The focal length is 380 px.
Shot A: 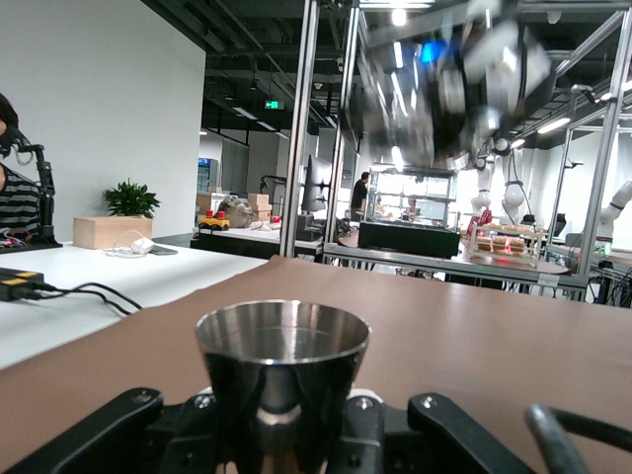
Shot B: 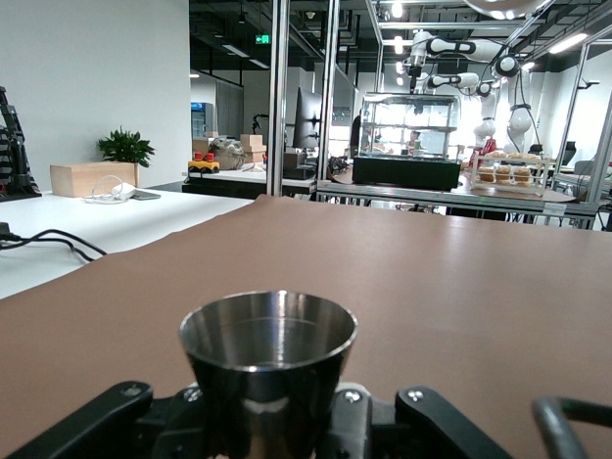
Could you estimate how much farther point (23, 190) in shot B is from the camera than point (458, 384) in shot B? By about 78 centimetres.
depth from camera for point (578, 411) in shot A Maybe 47 centimetres.
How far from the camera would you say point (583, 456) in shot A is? I'd estimate 38 centimetres.
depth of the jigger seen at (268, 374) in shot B Maybe 12 centimetres.
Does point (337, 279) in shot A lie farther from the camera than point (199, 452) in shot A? yep
